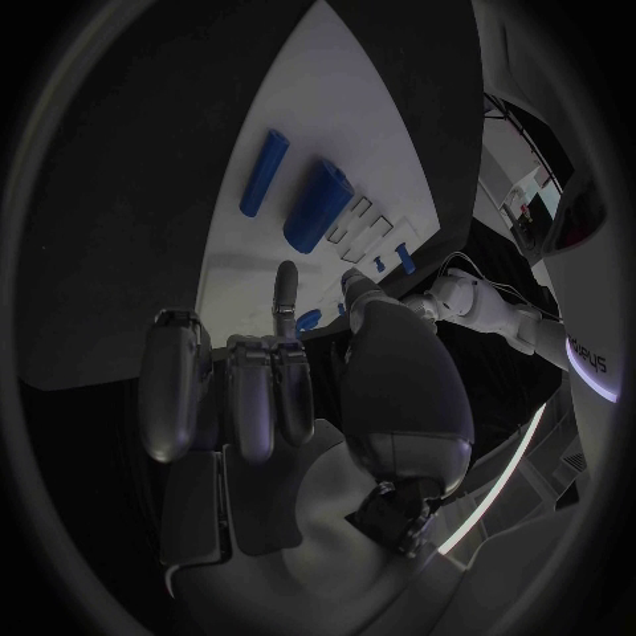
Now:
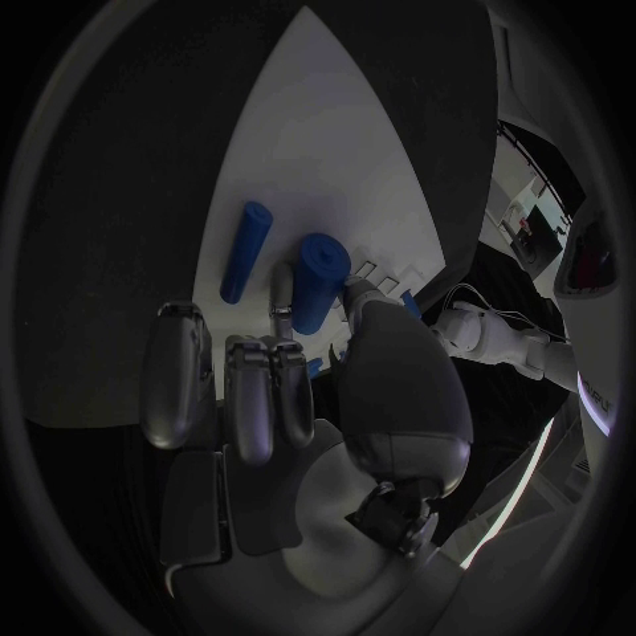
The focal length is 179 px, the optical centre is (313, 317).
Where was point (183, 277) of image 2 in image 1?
[205, 196]
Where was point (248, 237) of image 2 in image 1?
[270, 154]
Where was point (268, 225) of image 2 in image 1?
[286, 145]
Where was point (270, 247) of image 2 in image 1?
[283, 173]
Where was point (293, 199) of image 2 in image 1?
[305, 133]
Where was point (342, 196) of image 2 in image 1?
[344, 137]
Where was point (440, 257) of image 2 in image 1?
[434, 217]
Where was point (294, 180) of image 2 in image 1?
[307, 118]
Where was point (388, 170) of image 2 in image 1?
[383, 120]
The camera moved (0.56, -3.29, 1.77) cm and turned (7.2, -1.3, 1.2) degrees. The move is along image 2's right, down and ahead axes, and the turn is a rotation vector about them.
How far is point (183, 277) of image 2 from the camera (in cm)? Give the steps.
Same point in image 1: (205, 196)
Lens distortion: too large to triangulate
Estimated depth ≈ 9.1 cm
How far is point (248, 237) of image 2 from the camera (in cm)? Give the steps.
Same point in image 1: (270, 154)
Lens distortion: too large to triangulate
Estimated depth ≈ 7.4 cm
